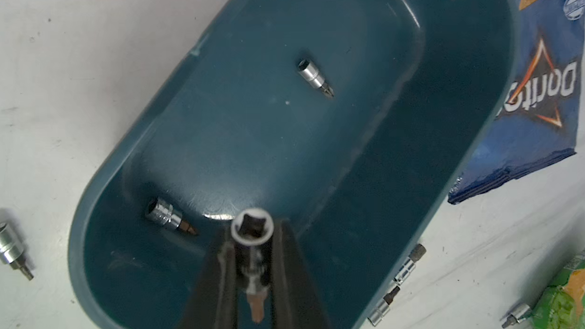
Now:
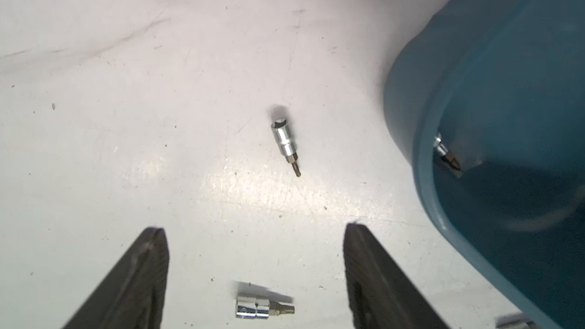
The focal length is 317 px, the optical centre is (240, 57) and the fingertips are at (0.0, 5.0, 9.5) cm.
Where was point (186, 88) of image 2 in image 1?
out of view
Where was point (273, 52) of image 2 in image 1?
out of view
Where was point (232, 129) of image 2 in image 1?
out of view
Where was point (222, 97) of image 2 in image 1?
out of view
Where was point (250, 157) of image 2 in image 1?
out of view
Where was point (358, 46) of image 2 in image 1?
[85, 136]
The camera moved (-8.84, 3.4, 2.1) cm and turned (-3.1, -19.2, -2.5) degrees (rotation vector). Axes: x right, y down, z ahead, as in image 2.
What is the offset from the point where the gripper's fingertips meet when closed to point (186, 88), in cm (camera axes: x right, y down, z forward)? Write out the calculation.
In image 1: out of view, so can't triangulate
Depth ≈ 17.6 cm
Right of the camera = (x - centre x) × depth / focal length = (186 - 240) × 17.6 / 317 = -3.0 cm
Down from the camera = (y - centre y) × depth / focal length = (88 - 57) × 17.6 / 317 = 1.7 cm
Offset = (right, down, depth) - fingertips = (-3.0, 1.7, 17.6) - (0.0, 5.0, 9.5) = (-3.0, -3.3, 8.1) cm
Between the fingers? no
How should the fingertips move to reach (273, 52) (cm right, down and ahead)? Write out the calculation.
In image 1: out of view, so can't triangulate
Depth ≈ 17.2 cm
Right of the camera = (x - centre x) × depth / focal length = (273 - 240) × 17.2 / 317 = 1.8 cm
Down from the camera = (y - centre y) × depth / focal length = (52 - 57) × 17.2 / 317 = -0.3 cm
Offset = (right, down, depth) - fingertips = (1.8, -0.3, 17.2) - (0.0, 5.0, 9.5) = (1.8, -5.3, 7.7) cm
Between the fingers? no
